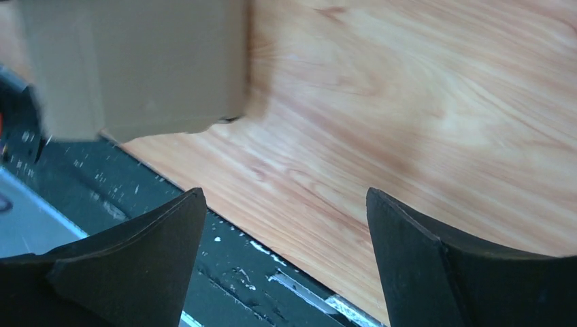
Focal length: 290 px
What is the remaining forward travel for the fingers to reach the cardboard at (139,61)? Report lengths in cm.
7.1 cm.
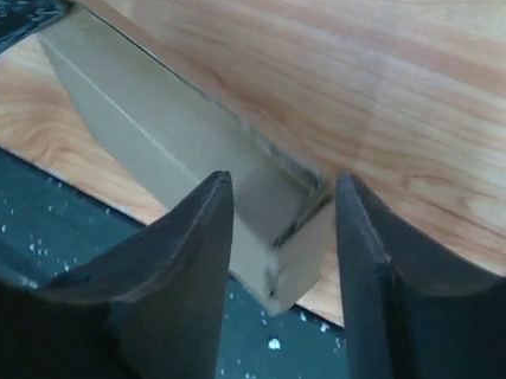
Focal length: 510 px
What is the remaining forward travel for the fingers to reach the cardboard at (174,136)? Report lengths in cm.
2.5 cm.
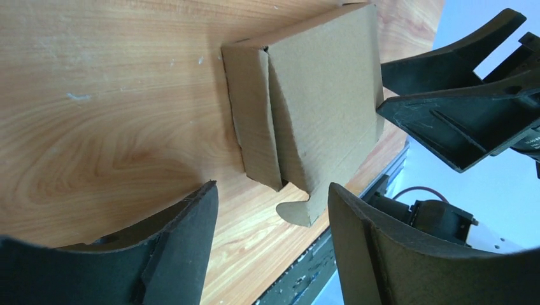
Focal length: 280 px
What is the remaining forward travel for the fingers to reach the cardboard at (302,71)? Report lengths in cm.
4.0 cm.
